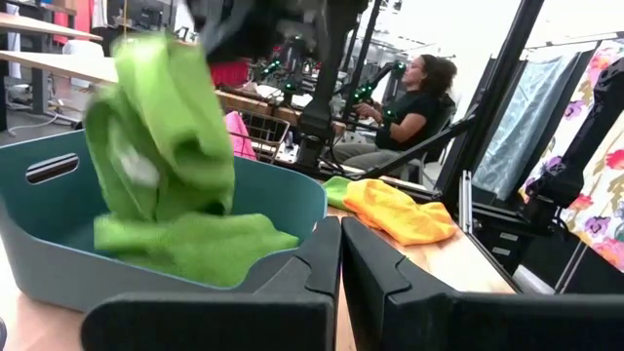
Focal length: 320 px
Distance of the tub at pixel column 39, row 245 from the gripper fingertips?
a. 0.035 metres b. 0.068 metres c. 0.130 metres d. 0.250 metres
d
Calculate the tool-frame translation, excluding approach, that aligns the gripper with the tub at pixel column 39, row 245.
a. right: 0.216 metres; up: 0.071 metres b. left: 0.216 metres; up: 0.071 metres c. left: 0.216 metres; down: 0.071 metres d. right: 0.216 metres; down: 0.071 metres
c
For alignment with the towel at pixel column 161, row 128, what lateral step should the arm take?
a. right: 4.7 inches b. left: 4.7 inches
b
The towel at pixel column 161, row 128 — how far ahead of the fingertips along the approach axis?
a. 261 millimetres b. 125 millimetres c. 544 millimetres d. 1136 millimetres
b
